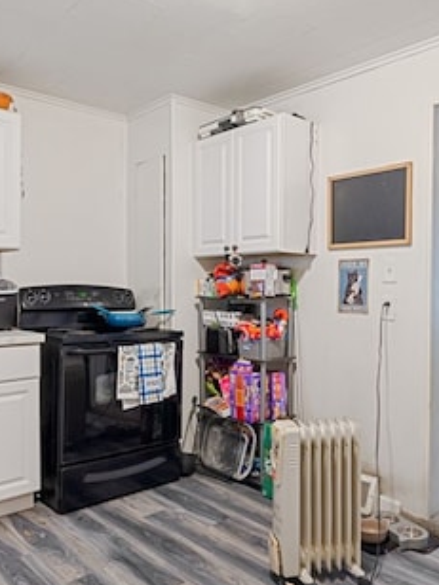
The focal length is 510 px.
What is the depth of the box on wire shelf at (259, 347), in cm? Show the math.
Endpoints: (238, 349), (287, 349)
True size ≈ 30.1 cm
Size in the image = 287 − 238 = 49 px
Distance = focal length × true size ÷ size in the image = 510 × 30.1 ÷ 49 = 313.3 cm
